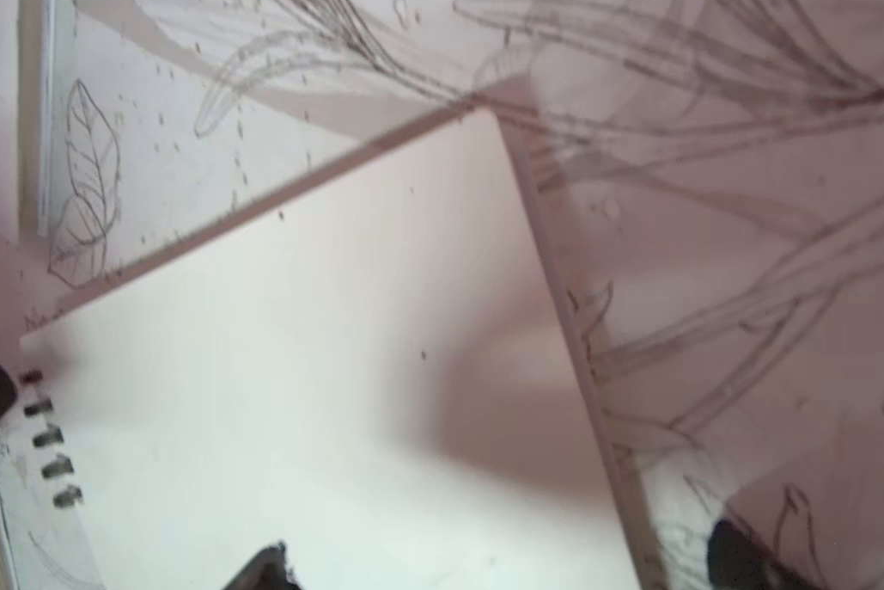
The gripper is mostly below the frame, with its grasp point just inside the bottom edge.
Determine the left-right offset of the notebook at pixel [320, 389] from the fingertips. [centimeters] 4.3 centimeters left.
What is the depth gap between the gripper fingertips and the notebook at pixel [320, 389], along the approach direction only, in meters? About 0.044 meters.
